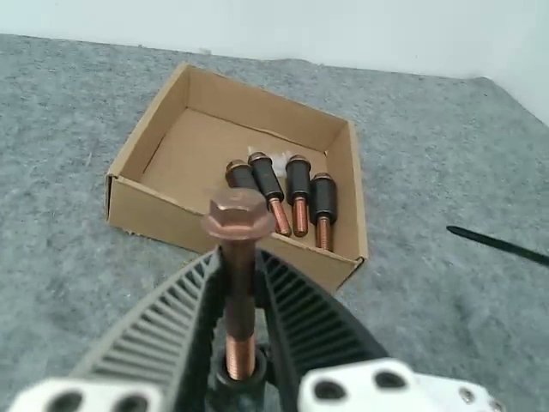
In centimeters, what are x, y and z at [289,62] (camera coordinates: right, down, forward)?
(2.2, -20.2, 53.4)

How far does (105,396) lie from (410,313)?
26.5 cm

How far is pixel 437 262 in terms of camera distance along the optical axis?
33.9 centimetres

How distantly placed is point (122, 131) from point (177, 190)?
8.1 cm

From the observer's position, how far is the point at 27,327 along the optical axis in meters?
0.210

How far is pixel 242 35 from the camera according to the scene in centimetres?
49.8

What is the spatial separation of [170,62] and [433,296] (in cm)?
36.5

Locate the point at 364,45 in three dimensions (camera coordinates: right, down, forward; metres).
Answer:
(0.134, -0.241, 0.572)

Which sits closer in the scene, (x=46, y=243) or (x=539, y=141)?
(x=46, y=243)

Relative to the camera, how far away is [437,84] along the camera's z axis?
0.602m

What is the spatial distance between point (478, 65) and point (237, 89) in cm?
51.7

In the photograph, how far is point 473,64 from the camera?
68.0cm

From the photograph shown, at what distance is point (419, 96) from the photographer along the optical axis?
55.9cm

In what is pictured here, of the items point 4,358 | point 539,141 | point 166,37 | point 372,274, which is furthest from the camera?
point 539,141

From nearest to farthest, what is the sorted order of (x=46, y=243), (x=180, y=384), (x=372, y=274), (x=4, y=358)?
(x=180, y=384), (x=4, y=358), (x=46, y=243), (x=372, y=274)

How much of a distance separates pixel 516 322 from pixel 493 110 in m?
0.393

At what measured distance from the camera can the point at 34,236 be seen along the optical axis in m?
0.251

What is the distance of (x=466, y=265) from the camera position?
34.5cm

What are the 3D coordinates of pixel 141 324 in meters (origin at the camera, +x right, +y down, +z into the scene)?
(-0.031, 0.027, 0.091)

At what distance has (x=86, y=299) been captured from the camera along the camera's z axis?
0.756 ft

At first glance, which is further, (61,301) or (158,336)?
(61,301)

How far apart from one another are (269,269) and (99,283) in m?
0.162

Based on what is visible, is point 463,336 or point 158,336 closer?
point 158,336
